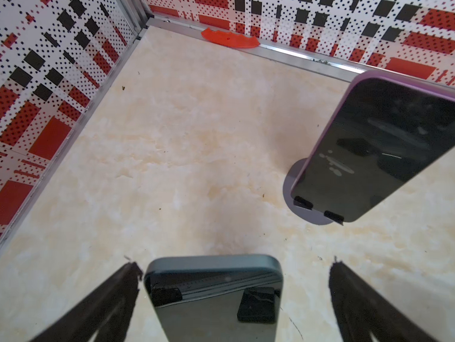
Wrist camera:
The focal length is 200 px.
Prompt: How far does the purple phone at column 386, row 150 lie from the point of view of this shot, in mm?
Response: Approx. 143 mm

